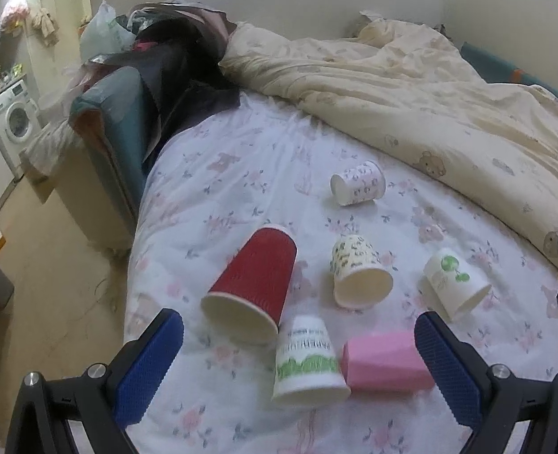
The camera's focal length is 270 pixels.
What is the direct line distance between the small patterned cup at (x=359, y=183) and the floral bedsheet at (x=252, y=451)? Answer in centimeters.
39.1 cm.
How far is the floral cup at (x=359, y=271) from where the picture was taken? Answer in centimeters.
28.0 cm.
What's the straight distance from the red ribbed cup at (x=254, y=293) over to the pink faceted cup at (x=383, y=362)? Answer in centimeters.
14.0 cm.
